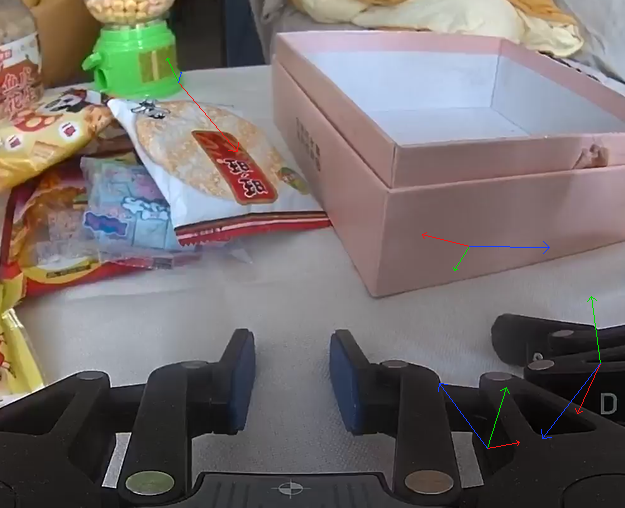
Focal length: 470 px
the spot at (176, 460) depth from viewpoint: 6.6 centimetres.
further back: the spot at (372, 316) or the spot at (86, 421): The spot at (372, 316).
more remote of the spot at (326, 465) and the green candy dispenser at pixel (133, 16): The green candy dispenser at pixel (133, 16).
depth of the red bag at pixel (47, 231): 19.9 centimetres.
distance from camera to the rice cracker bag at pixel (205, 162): 20.5 centimetres.
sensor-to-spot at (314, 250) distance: 21.9 centimetres.
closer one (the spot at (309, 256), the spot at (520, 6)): The spot at (309, 256).
